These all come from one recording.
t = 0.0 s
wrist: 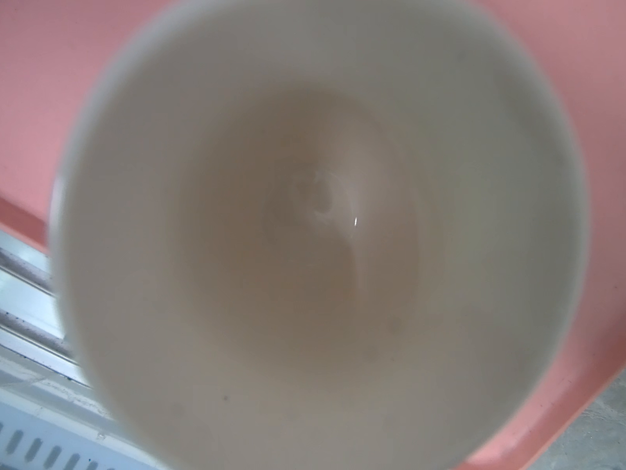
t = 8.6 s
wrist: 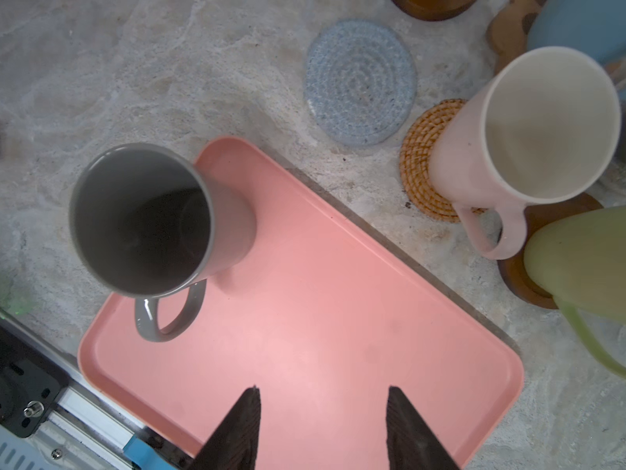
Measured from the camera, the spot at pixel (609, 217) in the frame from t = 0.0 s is 155 mm away.
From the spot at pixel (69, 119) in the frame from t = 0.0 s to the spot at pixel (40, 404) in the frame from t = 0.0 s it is 150 mm.
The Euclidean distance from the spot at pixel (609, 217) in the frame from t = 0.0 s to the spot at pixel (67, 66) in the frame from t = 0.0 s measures 290 mm.
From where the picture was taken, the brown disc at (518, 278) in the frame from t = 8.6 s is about 252 mm away.
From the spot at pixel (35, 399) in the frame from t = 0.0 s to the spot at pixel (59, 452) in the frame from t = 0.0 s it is 38 mm.
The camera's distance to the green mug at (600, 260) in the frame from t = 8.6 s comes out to 175 mm.
